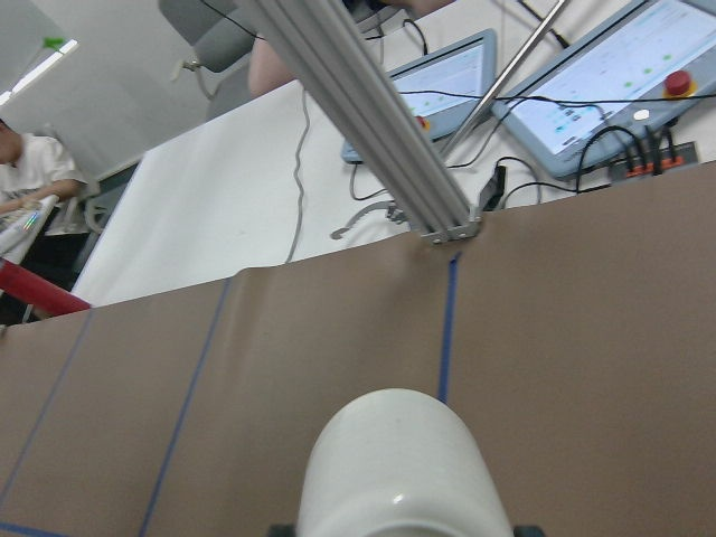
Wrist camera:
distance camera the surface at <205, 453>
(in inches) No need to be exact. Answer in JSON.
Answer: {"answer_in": 26}
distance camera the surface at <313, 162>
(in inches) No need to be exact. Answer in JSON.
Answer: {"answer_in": 43}
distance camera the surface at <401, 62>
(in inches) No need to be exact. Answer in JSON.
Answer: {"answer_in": 43}
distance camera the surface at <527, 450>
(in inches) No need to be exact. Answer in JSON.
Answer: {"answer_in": 18}
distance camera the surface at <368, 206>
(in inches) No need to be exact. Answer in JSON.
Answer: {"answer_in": 35}
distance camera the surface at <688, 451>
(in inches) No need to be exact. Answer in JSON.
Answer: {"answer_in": 15}
